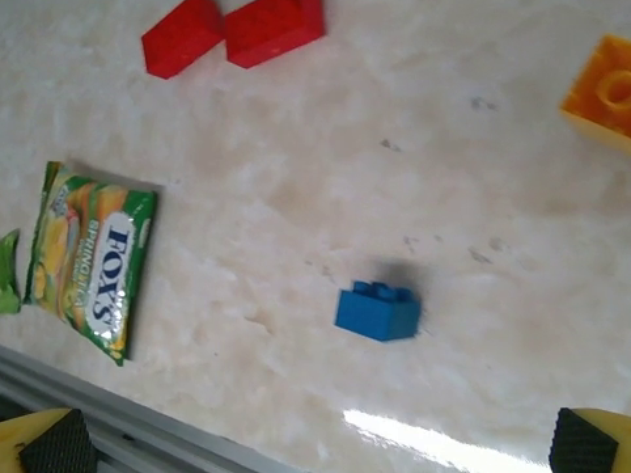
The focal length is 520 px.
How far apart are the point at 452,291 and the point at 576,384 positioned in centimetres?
6.9

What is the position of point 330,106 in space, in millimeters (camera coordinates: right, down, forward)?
(9, -78, 310)

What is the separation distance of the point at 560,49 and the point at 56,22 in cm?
48.1

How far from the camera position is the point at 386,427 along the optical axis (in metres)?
0.277

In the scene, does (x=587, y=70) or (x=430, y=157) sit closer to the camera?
(x=587, y=70)

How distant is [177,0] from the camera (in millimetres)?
402

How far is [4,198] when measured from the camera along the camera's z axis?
0.561 meters

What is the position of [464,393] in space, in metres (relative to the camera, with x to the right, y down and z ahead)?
(0.074, 0.078, 0.253)

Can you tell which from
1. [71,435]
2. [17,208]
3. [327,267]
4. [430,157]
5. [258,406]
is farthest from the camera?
[17,208]

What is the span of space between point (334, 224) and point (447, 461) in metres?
0.141

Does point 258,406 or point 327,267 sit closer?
point 327,267

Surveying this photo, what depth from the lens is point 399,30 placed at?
0.285 metres

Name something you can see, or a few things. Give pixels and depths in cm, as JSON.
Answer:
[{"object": "loose orange", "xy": [625, 92], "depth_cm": 18.8}]

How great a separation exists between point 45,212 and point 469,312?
37.6 cm

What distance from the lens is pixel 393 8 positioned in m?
0.289

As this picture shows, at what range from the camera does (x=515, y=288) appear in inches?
9.52

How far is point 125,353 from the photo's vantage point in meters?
0.404

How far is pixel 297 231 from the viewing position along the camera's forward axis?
320mm
